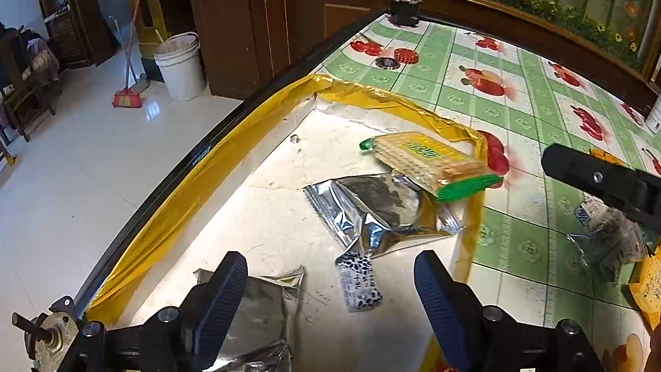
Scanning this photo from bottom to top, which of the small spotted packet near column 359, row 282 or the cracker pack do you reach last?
The cracker pack.
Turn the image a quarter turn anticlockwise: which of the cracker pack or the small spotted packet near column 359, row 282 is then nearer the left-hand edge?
The cracker pack.
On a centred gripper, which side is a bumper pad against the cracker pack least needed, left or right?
Left.
